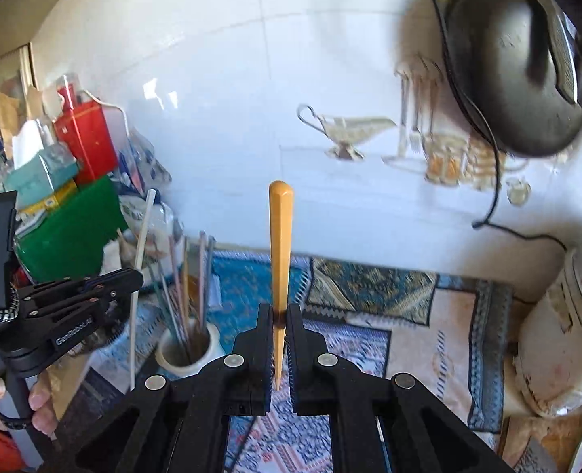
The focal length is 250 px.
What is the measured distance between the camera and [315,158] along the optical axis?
351 millimetres

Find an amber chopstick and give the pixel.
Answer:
[280,233]

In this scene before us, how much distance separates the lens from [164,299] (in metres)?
0.315

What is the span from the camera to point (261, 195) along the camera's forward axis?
0.424 meters

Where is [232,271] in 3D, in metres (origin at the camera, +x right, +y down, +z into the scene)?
(-0.126, 0.075, 0.526)

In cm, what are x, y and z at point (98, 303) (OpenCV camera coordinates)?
(-12.5, 4.2, 12.2)

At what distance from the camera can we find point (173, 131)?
39.1 cm

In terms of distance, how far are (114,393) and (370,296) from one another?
51.3 cm

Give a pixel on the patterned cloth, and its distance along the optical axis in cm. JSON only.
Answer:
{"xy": [423, 346], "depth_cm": 35.1}

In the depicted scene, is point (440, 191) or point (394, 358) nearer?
point (440, 191)

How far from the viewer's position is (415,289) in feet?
1.343

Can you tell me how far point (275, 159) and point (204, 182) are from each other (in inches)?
6.15

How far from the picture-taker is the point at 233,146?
37.9 cm

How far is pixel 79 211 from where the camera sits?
15.24 inches

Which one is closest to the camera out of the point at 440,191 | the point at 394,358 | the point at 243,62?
the point at 243,62

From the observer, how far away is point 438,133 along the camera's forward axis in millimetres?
264

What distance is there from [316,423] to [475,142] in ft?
1.442

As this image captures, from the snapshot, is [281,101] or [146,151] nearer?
[281,101]

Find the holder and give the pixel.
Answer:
(197, 354)

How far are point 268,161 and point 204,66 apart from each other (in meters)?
0.190
